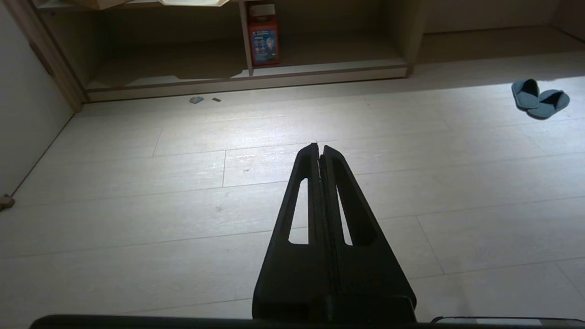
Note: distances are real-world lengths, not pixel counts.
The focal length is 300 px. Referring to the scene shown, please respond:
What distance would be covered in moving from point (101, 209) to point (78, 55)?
2.746 feet

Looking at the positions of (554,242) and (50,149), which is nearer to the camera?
(554,242)

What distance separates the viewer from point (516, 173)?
1016mm

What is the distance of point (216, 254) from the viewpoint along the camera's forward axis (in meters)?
0.83

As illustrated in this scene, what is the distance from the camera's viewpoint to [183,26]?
65.09 inches

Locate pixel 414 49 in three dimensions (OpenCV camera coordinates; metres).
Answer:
(0.580, -0.568, 1.415)

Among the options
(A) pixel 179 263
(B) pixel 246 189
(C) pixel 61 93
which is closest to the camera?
(A) pixel 179 263

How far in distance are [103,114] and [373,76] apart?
128.8 centimetres

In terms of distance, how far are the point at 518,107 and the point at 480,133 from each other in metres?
0.30

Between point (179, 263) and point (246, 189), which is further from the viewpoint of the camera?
point (246, 189)

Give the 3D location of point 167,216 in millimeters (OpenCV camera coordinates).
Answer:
(-394, 155, 924)

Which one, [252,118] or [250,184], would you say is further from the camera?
[252,118]

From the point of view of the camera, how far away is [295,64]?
1.48 metres

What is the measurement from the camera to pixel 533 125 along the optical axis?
120.3cm

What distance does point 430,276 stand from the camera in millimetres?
768

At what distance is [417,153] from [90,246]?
1.12m

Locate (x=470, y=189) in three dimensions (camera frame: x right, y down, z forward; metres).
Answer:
(0.582, 0.073, 0.972)

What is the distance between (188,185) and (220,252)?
0.968 ft

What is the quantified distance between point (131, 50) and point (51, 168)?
33.09 inches

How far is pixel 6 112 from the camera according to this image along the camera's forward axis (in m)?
1.02

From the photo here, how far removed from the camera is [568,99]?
130.8cm

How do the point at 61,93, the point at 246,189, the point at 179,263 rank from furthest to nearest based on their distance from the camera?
the point at 61,93, the point at 246,189, the point at 179,263

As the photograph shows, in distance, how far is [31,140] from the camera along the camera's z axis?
1108 millimetres
